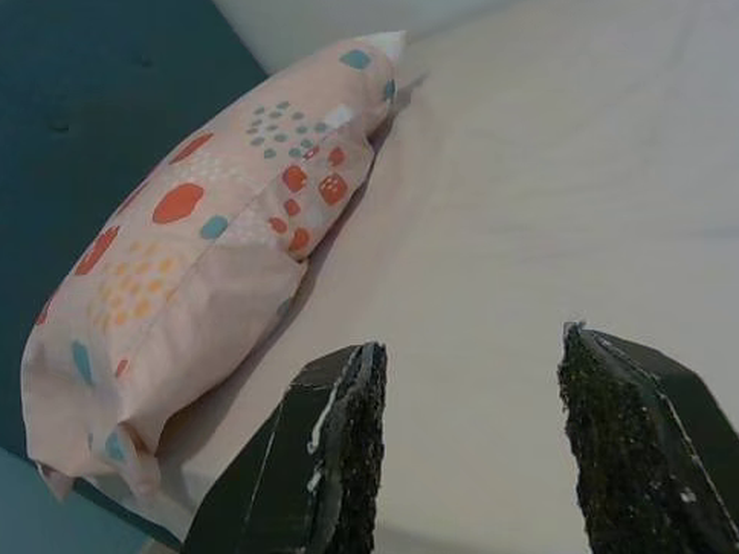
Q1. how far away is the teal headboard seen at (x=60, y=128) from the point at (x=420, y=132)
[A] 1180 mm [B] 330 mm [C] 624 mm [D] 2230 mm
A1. C

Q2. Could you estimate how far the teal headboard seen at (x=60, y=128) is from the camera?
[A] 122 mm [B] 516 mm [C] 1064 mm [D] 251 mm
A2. C

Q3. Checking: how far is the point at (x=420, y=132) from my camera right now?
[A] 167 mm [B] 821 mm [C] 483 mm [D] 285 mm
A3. B

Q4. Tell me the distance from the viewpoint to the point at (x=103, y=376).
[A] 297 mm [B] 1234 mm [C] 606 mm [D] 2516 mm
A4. C

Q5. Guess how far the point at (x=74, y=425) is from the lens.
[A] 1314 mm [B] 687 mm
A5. B

